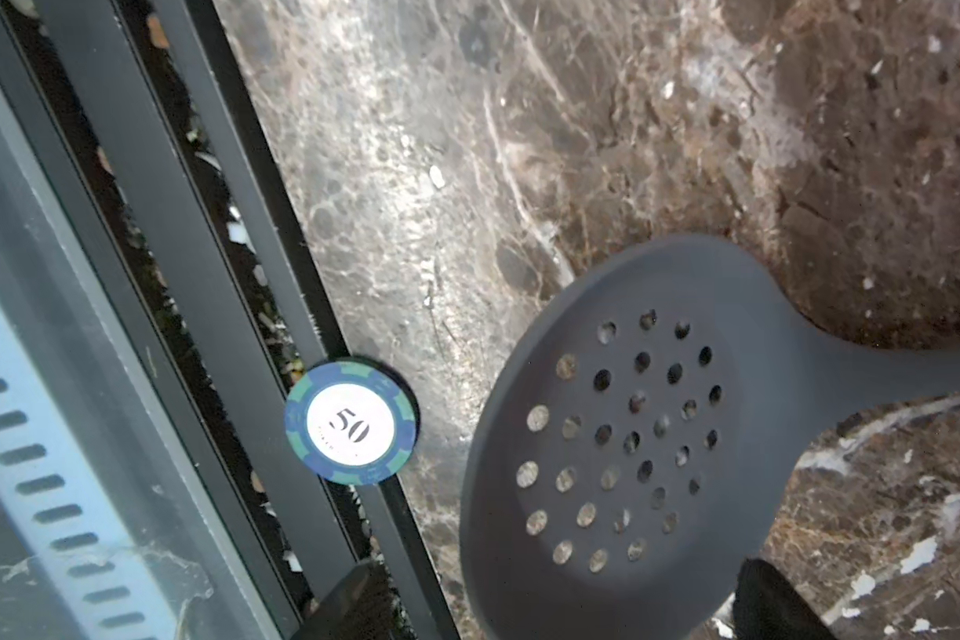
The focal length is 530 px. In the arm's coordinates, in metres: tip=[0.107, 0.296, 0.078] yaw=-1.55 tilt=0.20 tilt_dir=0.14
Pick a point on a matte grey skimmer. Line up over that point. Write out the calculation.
Matte grey skimmer: at (627, 453)
Spot straight below the gripper: (563, 477)
Gap right in the picture ≈ 0.016 m
Gap up in the picture ≈ 0.000 m
Picture right, in the arm's axes = (cos(yaw), sin(yaw)) = (cos(-1.55), sin(-1.55)) = (0.021, -1.000)
Picture up, in the arm's axes = (-sin(yaw), cos(yaw)) = (1.000, 0.021)
Move = gap right × picture right + gap up × picture up = 0.016 × (0.021, -1.000) + 0.000 × (1.000, 0.021) = (0.000, -0.016) m
Goal = tip + move = (0.107, 0.296) + (0.000, -0.016) = (0.107, 0.280) m
Distance to move = √(0.000² + (-0.016)²) = 0.016 m
Already lined up (within 0.02 m)? 0.016 < 0.02, so yes
